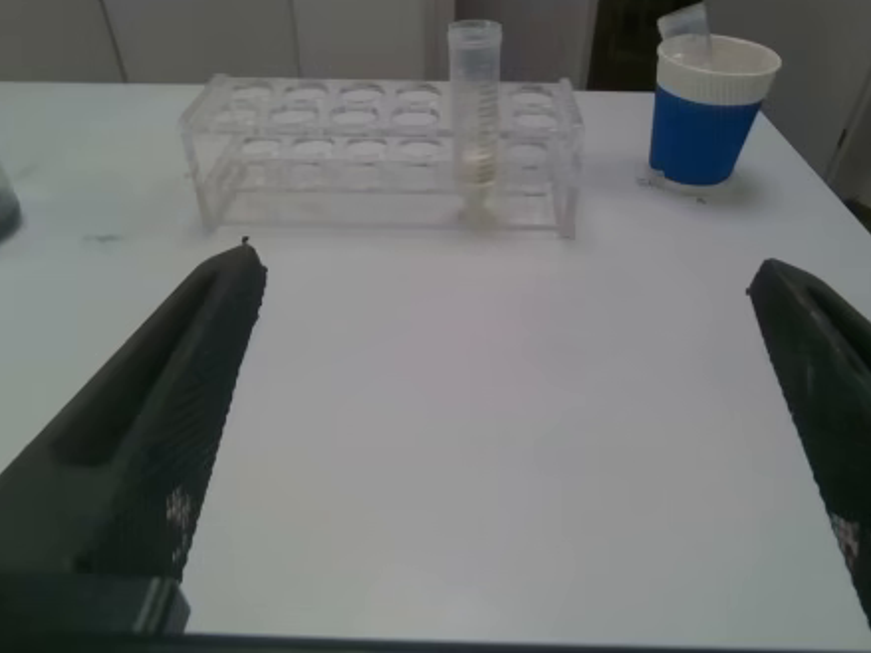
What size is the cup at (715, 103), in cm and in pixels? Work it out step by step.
True size ≈ 10.0 cm
Edges: (708, 185), (721, 37)
Size in pixels = √((721 − 708)² + (185 − 37)²) = 149 px
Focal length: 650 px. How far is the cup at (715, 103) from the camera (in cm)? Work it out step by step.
Distance = focal length × true size / size in pixels = 650 × 10.0 / 149 = 43.6 cm
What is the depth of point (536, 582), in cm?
23.9
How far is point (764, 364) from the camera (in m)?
0.329
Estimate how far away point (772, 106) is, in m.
1.535
